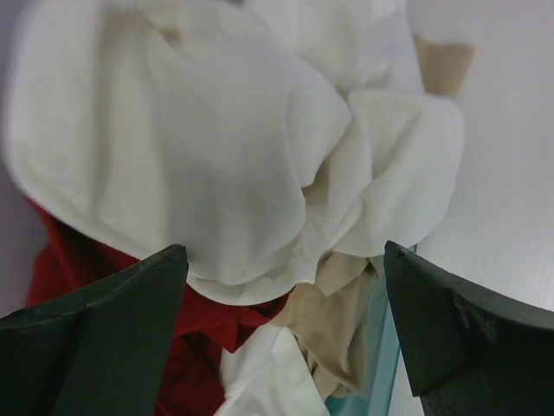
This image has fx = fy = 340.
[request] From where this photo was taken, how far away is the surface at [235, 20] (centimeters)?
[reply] 16.9
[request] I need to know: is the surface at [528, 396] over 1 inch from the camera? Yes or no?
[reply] Yes
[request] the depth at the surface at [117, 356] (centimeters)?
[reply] 8.8
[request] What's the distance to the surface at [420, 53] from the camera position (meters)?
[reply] 0.286
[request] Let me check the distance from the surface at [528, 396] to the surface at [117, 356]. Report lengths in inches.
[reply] 3.7
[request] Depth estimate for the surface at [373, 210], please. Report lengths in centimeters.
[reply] 22.7
